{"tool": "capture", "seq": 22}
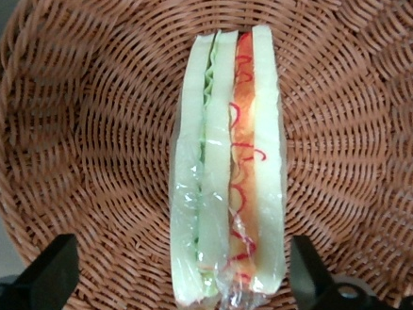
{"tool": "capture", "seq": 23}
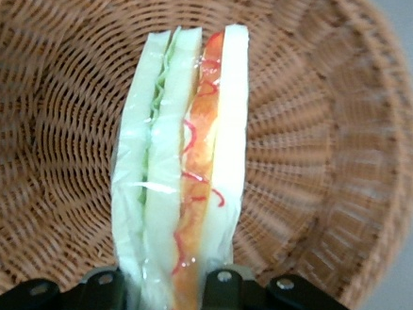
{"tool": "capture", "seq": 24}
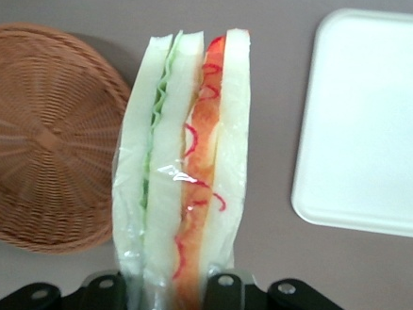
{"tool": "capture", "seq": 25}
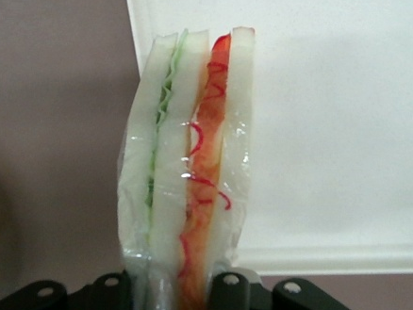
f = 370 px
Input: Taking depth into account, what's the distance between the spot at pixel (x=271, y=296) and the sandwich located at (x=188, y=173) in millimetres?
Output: 49 mm.
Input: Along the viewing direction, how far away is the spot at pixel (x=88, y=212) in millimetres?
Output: 334 mm.
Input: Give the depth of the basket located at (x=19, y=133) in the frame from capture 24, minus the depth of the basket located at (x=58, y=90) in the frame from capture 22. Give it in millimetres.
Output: 260 mm.
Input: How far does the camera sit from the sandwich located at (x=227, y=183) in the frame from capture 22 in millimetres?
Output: 166 mm.
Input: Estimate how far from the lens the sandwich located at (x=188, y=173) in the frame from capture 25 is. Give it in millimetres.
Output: 132 mm.
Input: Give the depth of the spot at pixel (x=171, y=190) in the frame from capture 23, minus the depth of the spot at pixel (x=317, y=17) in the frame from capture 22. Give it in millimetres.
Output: -88 mm.
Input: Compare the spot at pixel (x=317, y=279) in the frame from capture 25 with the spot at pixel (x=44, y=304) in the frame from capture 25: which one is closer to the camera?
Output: The spot at pixel (x=44, y=304) in the frame from capture 25.
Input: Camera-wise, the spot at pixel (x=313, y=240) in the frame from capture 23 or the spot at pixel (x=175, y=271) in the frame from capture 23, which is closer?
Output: The spot at pixel (x=175, y=271) in the frame from capture 23.
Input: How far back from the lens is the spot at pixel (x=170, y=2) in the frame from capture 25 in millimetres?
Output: 254 mm.
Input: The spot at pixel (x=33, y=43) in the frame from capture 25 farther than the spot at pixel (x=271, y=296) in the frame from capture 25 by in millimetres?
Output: 167 mm.
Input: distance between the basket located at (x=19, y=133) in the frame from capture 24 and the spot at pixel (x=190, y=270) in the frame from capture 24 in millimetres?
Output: 455 mm.
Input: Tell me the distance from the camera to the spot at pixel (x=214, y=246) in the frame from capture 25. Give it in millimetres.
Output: 128 mm.
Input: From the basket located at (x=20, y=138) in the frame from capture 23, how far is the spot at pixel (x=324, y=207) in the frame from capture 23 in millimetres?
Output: 222 mm.
